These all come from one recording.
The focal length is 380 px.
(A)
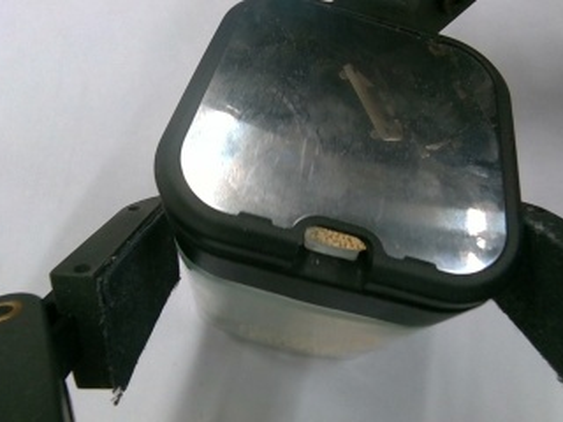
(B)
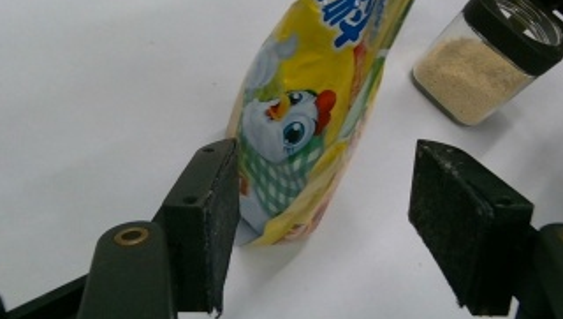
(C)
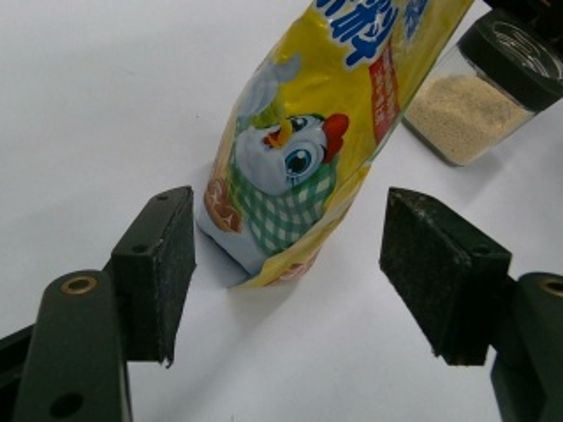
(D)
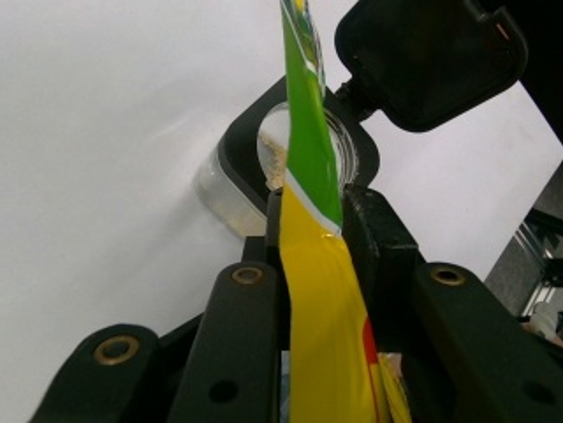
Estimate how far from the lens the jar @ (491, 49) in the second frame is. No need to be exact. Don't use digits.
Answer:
Twenty-six centimetres
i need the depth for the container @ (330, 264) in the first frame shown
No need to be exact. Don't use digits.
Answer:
Seven centimetres
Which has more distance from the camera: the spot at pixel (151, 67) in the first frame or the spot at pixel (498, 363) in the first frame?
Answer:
The spot at pixel (151, 67) in the first frame
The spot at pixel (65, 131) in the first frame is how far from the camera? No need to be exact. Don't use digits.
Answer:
Eighteen centimetres
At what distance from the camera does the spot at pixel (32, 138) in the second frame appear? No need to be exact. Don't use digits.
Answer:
Nineteen centimetres
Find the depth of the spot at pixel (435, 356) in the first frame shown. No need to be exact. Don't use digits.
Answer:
Fifteen centimetres
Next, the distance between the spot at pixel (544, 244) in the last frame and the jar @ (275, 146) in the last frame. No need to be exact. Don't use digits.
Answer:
One hundred fifty-five centimetres
